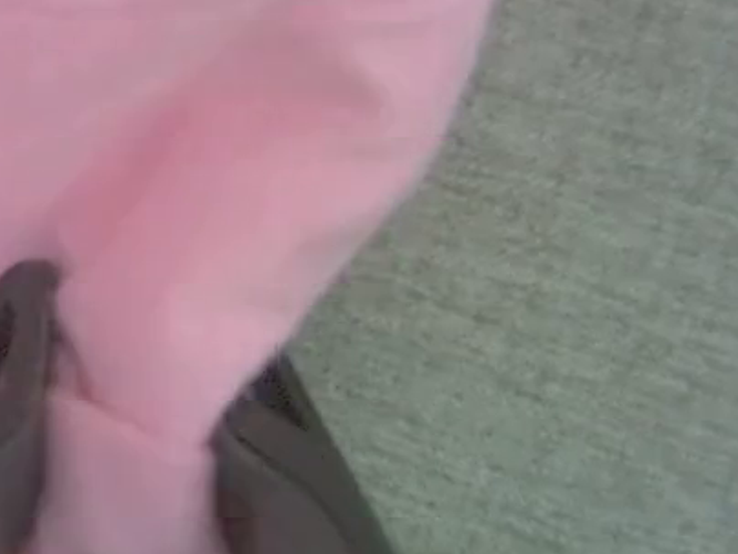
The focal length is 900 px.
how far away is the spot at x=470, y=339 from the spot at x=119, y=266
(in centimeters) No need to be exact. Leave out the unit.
4

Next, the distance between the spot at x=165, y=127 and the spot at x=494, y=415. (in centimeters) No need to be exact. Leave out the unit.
5

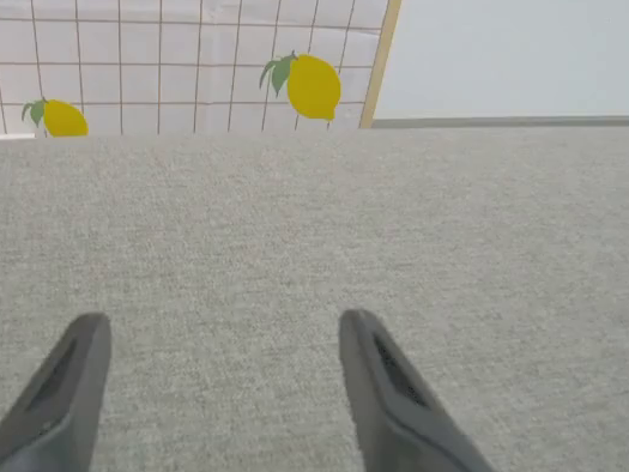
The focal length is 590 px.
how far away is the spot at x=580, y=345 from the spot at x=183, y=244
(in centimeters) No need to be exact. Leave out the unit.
12

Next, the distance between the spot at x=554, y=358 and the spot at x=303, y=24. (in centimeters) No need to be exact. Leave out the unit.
66

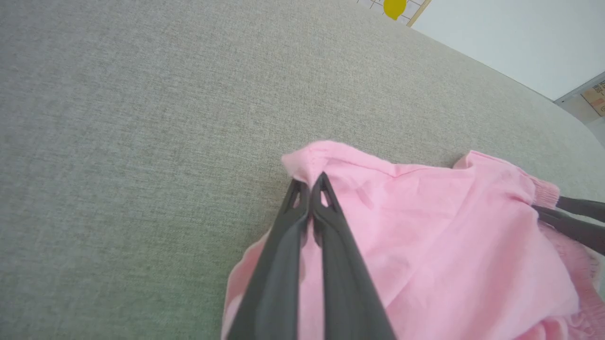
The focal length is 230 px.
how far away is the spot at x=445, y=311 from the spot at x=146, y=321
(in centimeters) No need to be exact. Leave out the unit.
16

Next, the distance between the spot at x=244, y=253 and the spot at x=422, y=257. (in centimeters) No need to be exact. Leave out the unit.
11

